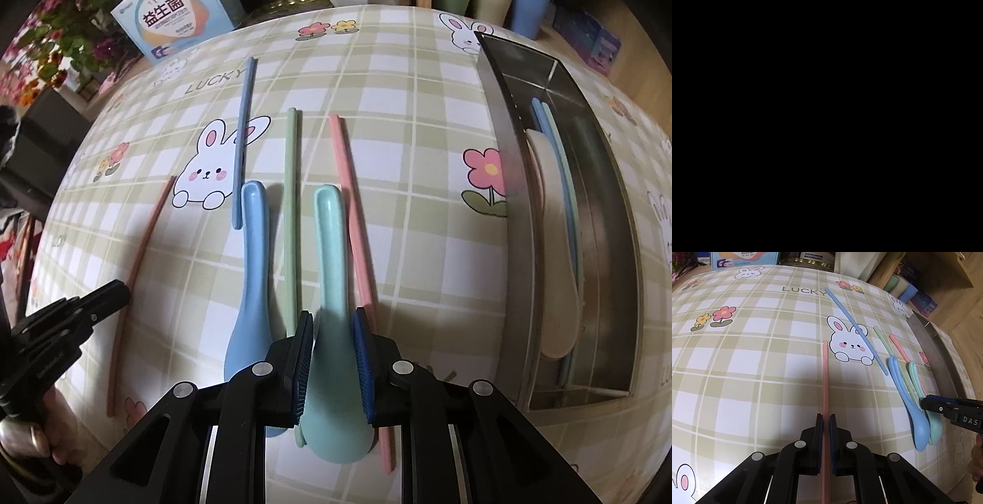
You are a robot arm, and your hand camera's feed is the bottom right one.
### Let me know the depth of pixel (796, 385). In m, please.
About 0.142 meters from the camera.

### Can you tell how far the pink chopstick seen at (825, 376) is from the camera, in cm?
I'd estimate 15.8 centimeters.

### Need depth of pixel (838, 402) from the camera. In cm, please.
14.7 centimeters from the camera.

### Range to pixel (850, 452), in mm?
Somewhere near 73 millimeters.

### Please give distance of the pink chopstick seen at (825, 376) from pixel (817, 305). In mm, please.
~144 millimeters

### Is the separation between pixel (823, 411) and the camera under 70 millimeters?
No

